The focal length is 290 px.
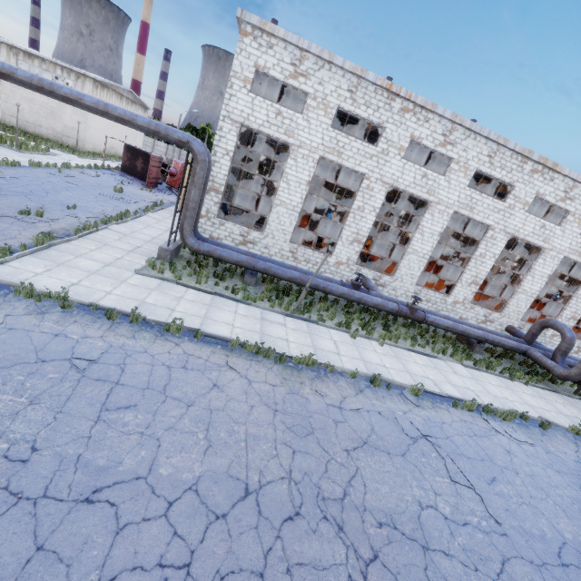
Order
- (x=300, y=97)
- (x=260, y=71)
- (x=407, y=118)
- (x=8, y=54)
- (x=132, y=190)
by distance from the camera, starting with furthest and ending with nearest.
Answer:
(x=8, y=54)
(x=132, y=190)
(x=300, y=97)
(x=407, y=118)
(x=260, y=71)

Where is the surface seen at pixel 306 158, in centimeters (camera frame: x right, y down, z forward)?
(88, -733, 1612)

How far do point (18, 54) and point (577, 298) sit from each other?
55303mm

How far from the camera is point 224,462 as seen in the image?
5375mm

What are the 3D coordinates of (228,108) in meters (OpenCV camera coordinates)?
(-3.20, -9.37, 14.96)

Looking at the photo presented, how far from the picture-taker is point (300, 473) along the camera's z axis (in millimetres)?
5711

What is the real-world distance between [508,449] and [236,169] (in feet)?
92.5

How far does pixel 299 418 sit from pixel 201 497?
289cm

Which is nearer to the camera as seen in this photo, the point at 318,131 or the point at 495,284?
the point at 318,131

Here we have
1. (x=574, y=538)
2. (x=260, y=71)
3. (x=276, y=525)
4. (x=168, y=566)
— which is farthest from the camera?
(x=260, y=71)

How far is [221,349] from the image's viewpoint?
8492 mm

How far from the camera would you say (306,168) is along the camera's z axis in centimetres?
1631

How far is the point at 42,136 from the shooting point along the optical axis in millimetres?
32562

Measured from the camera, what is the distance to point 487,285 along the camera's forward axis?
35844 millimetres

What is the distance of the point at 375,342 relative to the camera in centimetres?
1295

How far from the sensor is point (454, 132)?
1627 centimetres

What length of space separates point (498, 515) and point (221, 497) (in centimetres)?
618

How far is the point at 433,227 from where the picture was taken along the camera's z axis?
1817cm

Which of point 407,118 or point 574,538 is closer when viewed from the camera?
point 574,538

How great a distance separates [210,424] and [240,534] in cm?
206

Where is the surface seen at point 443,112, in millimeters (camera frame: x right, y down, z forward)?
(8215, -9580, 15602)

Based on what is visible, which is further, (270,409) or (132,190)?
(132,190)

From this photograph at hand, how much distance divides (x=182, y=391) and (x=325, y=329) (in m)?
7.07
